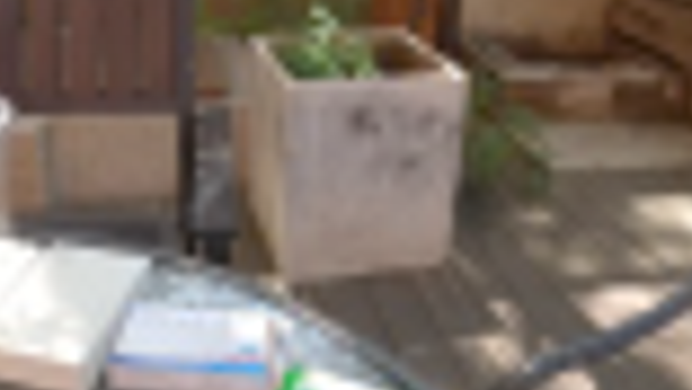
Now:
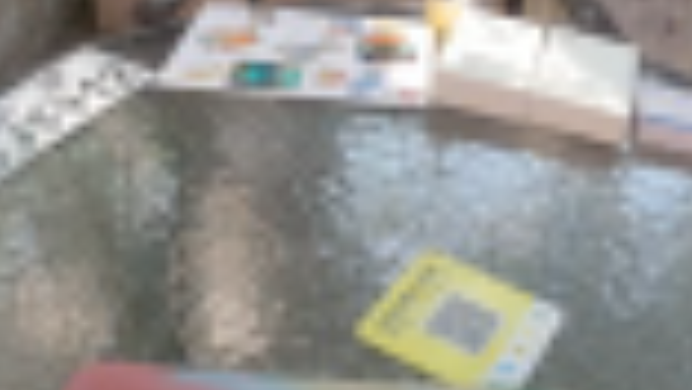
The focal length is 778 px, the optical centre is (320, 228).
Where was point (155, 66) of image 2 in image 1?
out of view
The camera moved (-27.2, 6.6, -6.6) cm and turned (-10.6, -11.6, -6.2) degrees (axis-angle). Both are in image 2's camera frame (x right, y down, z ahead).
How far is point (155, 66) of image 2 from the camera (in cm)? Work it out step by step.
Same point in image 1: out of view, so can't triangulate
Depth ≈ 60.9 cm
